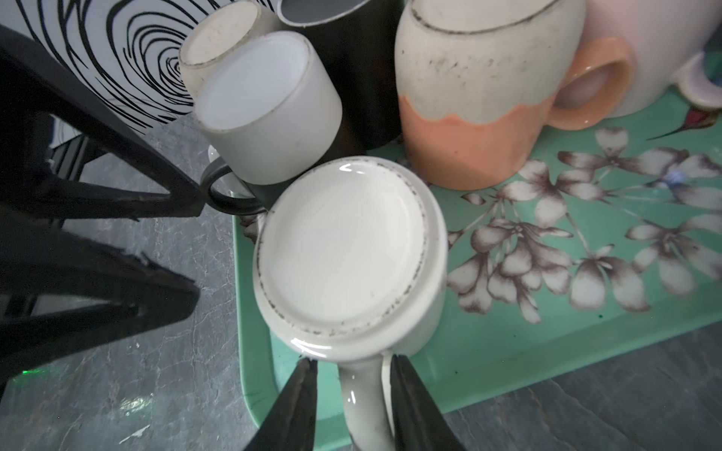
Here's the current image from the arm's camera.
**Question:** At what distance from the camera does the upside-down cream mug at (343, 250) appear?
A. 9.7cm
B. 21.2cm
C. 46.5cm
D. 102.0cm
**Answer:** A.

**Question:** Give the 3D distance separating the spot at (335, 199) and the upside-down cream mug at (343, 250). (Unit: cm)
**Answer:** 2.2cm

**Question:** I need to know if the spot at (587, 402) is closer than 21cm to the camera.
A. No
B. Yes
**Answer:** B.

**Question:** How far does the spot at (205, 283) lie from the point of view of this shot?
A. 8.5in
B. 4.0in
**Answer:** A.

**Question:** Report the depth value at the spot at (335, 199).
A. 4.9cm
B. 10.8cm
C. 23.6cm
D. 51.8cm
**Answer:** B.

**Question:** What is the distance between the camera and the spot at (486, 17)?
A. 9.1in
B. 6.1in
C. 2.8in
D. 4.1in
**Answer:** D.

